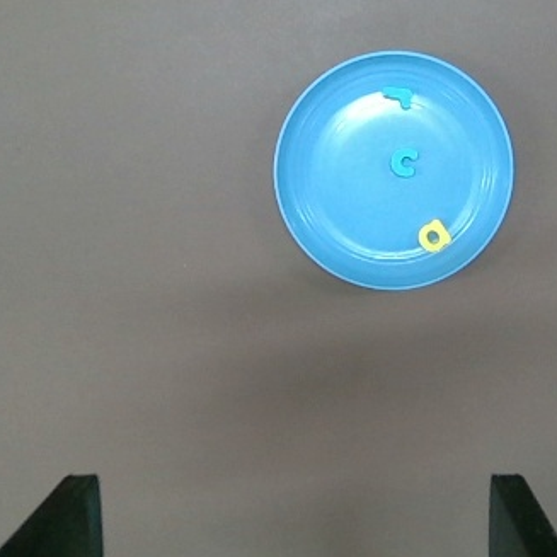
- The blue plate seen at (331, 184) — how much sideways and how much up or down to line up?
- 3 millimeters right and 73 millimeters up
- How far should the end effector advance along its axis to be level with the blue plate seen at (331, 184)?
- approximately 409 millimeters
